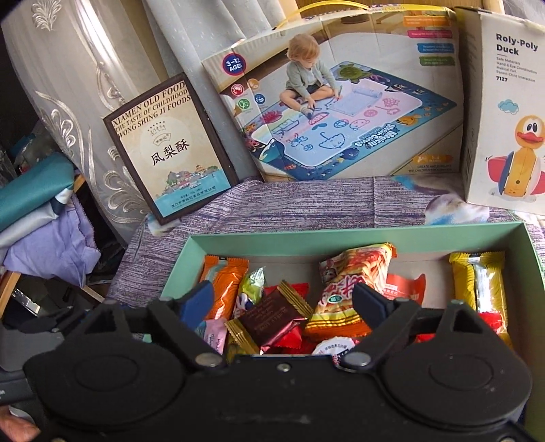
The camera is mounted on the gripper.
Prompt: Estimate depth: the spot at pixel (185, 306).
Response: Around 99 mm.

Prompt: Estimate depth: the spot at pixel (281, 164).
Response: Around 380 mm.

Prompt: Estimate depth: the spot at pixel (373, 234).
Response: Around 226 mm.

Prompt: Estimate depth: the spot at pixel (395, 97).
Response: Around 250 mm.

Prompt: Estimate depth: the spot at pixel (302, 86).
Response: Around 271 mm.

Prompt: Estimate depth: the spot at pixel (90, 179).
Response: Around 372 mm.

